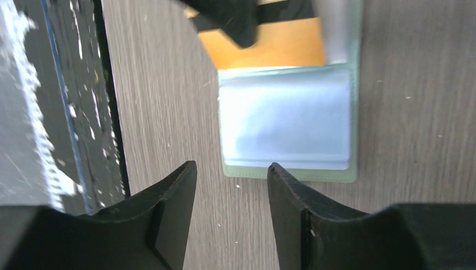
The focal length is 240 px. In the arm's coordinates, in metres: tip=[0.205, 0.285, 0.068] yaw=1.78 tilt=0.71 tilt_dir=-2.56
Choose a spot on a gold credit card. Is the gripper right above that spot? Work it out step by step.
Gold credit card: pixel (288, 46)
Going straight down, the gripper lands at: (250, 146)
Error right in the image ≈ 0.030 m
Error up in the image ≈ 0.072 m
Image right, in the arm's axes = (cos(yaw), sin(yaw)) = (cos(1.78), sin(1.78)) = (-0.208, 0.978)
Image up, in the arm's axes = (-sin(yaw), cos(yaw)) = (-0.978, -0.208)
Move = error right * image right + error up * image up = 0.030 * (-0.208, 0.978) + 0.072 * (-0.978, -0.208) = (-0.077, 0.014) m
New position = tip + move = (0.205, 0.285) + (-0.077, 0.014) = (0.128, 0.299) m
Distance to move = sqrt((-0.077)^2 + 0.014^2) = 0.078 m
Lined up (within 0.02 m)? 0.078 >= 0.02, so no
